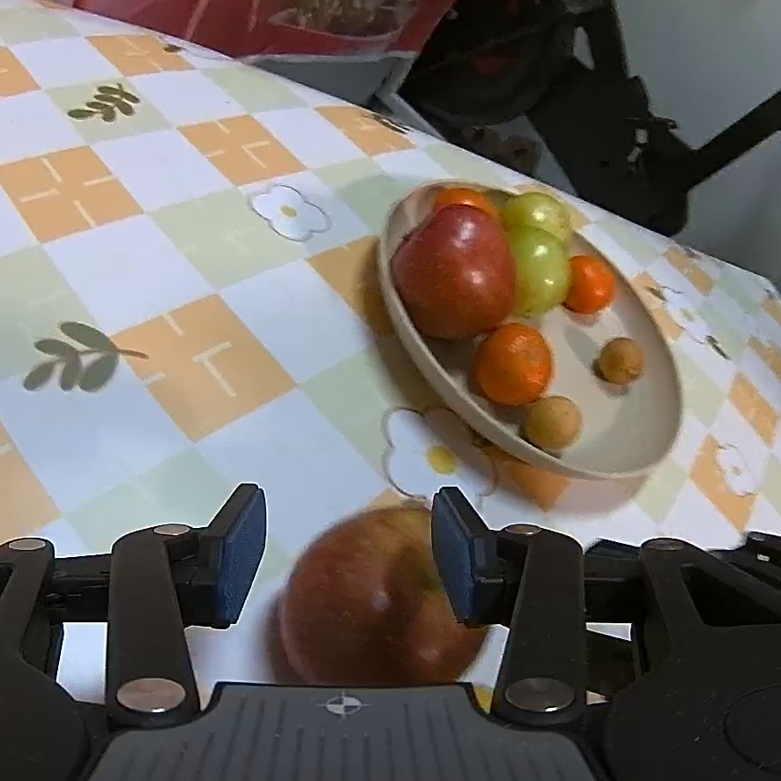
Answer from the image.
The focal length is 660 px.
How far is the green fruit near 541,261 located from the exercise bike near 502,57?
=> about 111.8 cm
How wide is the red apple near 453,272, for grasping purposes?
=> about 5.4 cm
